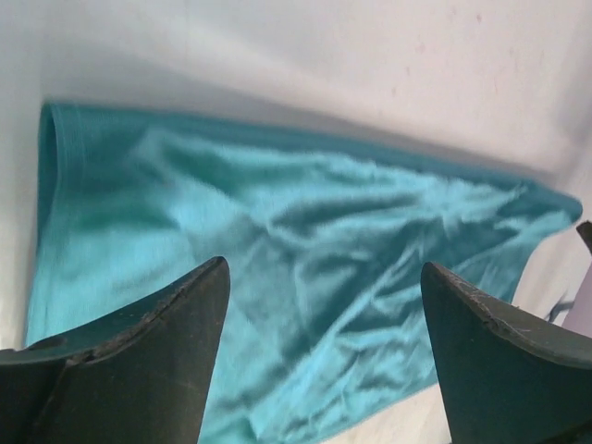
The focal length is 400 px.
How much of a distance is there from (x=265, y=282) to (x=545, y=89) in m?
0.302

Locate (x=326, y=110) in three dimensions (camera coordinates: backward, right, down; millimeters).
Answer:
(-203, 16, -57)

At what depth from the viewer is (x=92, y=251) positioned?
0.532 feet

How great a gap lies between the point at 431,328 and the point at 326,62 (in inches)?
5.26

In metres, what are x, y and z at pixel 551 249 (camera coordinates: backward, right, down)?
(-0.494, 0.336, 0.036)

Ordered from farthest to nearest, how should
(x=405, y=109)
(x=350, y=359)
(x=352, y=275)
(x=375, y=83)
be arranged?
(x=350, y=359), (x=352, y=275), (x=405, y=109), (x=375, y=83)

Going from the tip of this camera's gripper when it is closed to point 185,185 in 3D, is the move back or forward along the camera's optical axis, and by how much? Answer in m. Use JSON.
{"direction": "forward", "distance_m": 0.024}

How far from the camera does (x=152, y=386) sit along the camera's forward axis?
9.0 centimetres

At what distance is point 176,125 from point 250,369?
151 millimetres

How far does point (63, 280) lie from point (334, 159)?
0.133 metres

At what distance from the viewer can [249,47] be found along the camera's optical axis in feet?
0.553

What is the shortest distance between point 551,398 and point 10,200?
0.163m

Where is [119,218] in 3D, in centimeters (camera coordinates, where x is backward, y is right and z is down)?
(-16.2, -6.9, -0.1)

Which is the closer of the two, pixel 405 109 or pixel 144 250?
pixel 144 250

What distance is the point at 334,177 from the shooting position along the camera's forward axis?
0.216 m

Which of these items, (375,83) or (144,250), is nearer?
(144,250)

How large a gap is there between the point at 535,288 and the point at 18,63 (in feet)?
1.905

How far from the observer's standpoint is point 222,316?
0.147 m

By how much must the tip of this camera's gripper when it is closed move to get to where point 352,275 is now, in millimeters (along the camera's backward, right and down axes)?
(-115, 28, 17)

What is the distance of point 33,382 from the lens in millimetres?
55

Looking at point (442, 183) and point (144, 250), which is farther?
point (442, 183)

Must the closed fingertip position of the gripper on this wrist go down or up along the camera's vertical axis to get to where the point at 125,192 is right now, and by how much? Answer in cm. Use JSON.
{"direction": "up", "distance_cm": 3.0}

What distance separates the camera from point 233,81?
0.170 m

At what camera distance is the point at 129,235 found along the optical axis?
16.8cm

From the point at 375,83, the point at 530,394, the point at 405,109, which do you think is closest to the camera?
the point at 530,394

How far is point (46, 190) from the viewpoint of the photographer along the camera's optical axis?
0.143m

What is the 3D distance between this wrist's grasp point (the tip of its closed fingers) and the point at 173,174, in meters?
0.073
